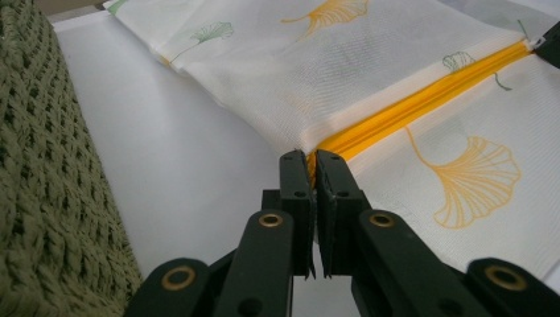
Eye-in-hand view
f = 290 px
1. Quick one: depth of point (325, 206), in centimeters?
Somewhere near 8.1 centimeters.
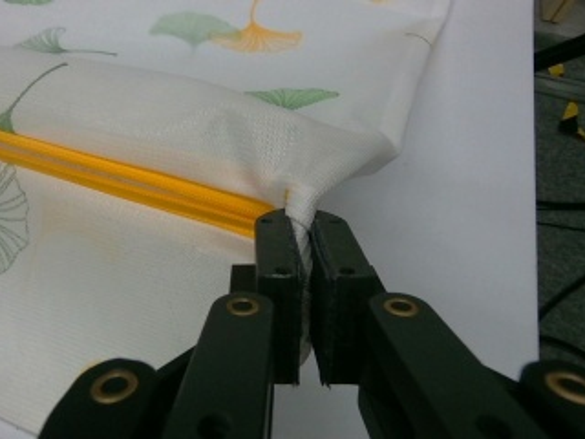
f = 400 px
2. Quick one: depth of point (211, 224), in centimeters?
Somewhere near 15.0 centimeters.
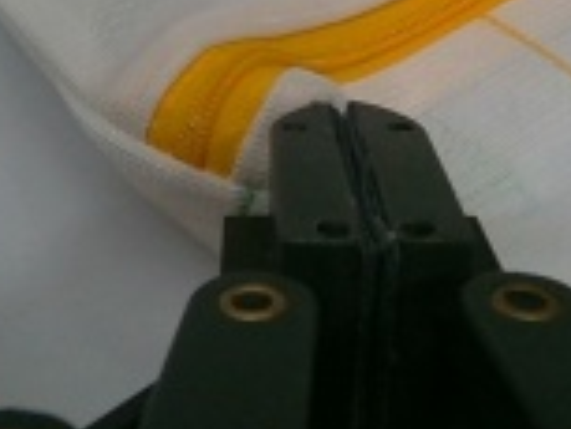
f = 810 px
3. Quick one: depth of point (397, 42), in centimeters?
Somewhere near 12.9 centimeters.
